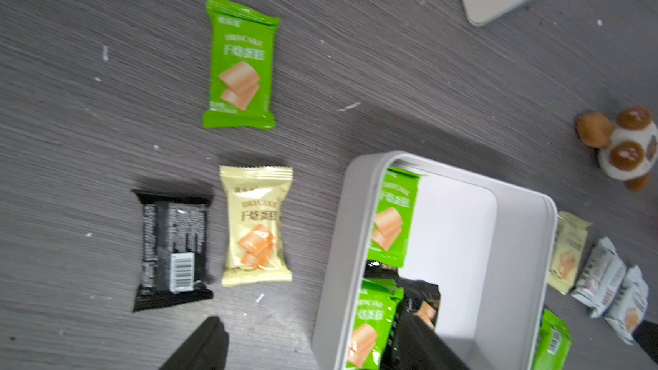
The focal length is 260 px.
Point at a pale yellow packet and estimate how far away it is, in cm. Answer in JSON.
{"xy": [256, 187], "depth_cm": 19.9}
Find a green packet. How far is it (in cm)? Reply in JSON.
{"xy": [245, 28], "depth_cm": 19.1}
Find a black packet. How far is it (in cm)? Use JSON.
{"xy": [174, 216], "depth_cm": 18.5}
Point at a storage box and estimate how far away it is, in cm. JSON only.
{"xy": [483, 225], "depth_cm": 27.5}
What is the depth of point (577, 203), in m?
0.318
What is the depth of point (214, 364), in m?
0.093
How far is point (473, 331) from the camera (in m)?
0.278
